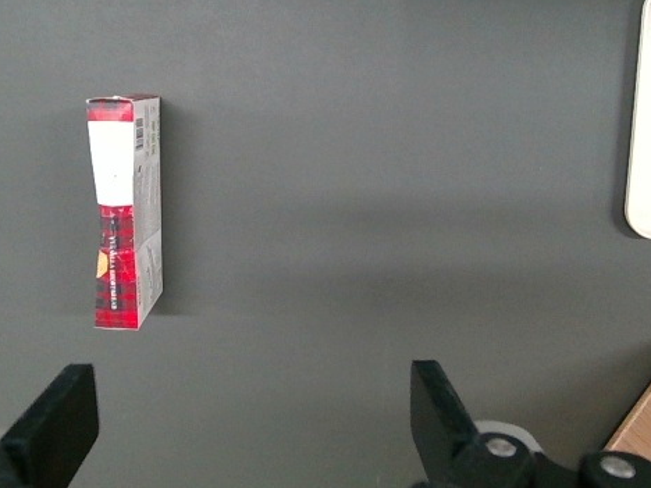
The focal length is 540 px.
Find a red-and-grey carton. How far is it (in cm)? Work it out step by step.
Pixel: (125, 210)
Opposite edges: (123, 96), (127, 330)
Span in the image = √((127 − 123)² + (330 − 96)²) = 234 px
True span ≈ 20.1 cm
Distance = focal length × true span / span in the image = 540 × 20.1 / 234 = 46.4 cm
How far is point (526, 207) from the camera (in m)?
0.550
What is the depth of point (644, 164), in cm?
54.1
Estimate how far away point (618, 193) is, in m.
0.549
